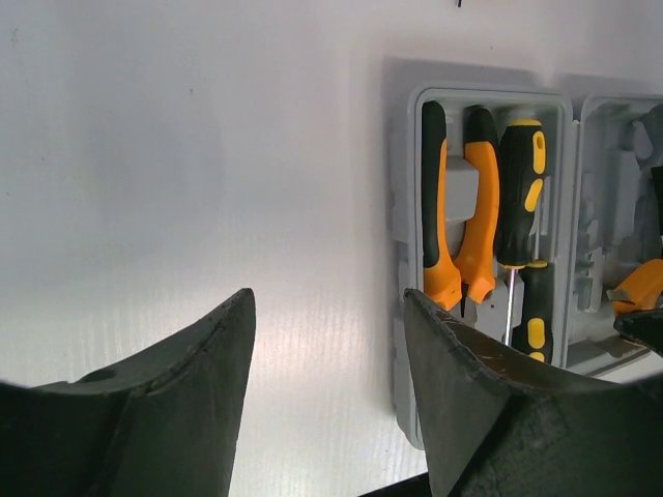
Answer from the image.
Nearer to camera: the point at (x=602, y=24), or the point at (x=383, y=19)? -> The point at (x=383, y=19)
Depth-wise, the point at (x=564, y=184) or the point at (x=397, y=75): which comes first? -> The point at (x=397, y=75)
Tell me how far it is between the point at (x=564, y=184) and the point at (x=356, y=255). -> Around 14.0 cm
